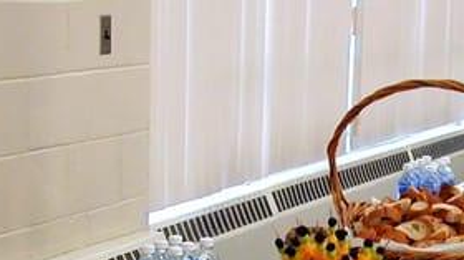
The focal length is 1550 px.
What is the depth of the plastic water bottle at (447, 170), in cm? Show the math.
Endpoints: (441, 156), (450, 184)
Physical size ≈ 7.4 cm
Apparent size = √((450 - 441)² + (184 - 156)²) = 29 px
Distance = focal length × physical size / apparent size = 1550 × 7.4 / 29 = 395.5 cm
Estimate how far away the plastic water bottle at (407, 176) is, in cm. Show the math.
Endpoints: (412, 160), (403, 195)
Physical size ≈ 9.0 cm
Apparent size = √((412 - 403)² + (195 - 160)²) = 36 px
Distance = focal length × physical size / apparent size = 1550 × 9.0 / 36 = 387.5 cm
